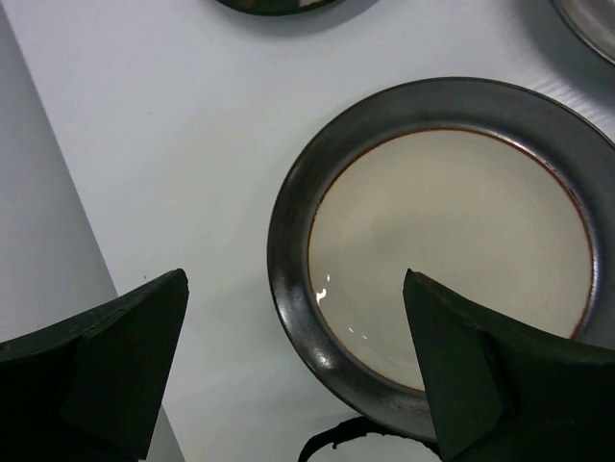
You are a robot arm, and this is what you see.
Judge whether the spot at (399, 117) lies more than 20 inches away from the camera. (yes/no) no
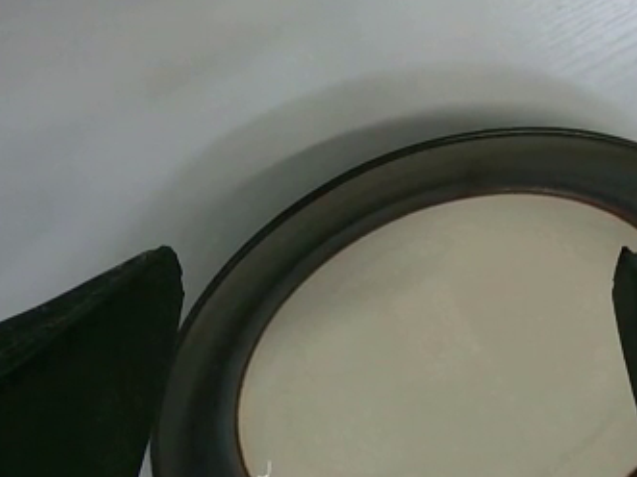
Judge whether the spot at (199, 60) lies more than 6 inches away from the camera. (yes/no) yes
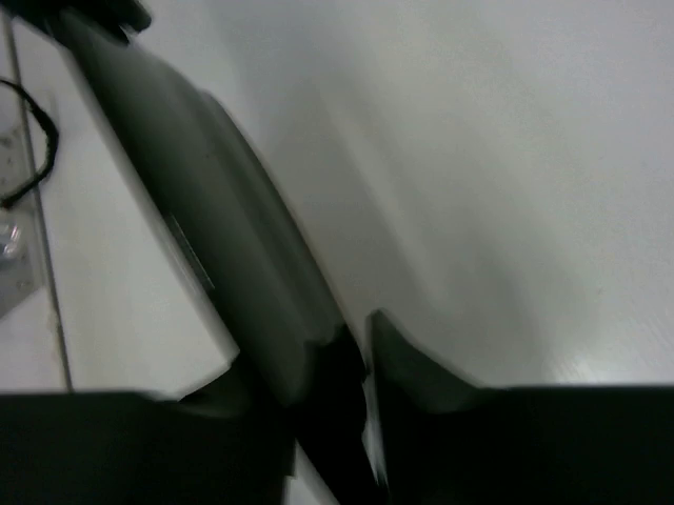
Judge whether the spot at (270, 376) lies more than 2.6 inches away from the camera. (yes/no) yes
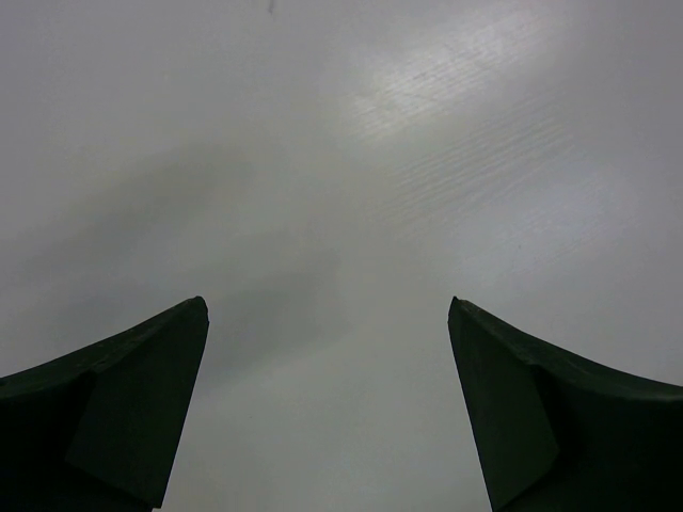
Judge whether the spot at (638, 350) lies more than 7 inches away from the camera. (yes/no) yes
